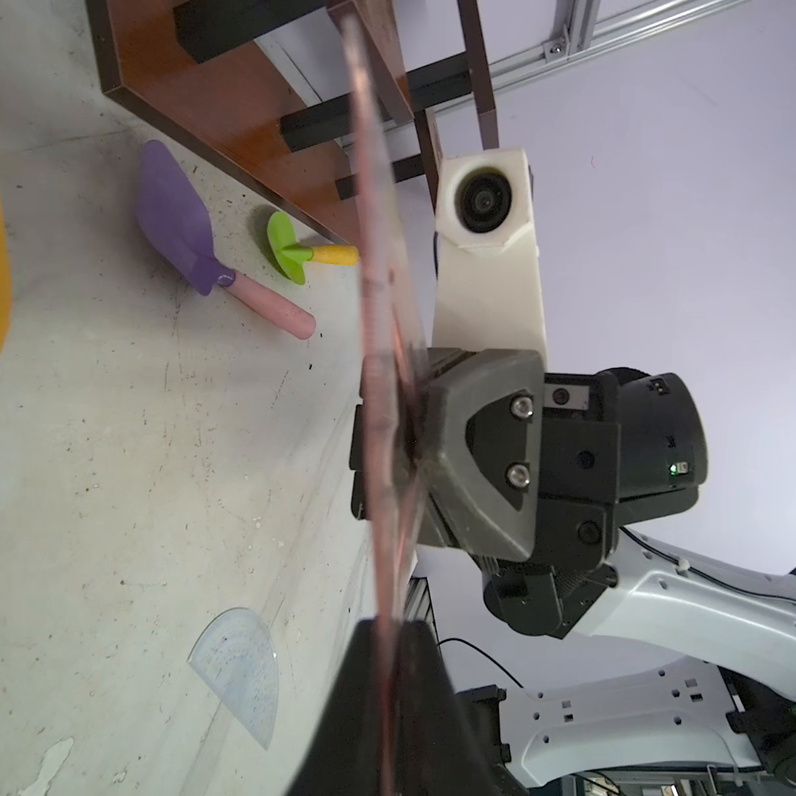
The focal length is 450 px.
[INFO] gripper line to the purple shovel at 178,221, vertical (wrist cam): Up by 5 cm.
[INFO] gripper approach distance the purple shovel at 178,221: 26 cm.
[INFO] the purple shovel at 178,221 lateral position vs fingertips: Left by 15 cm.
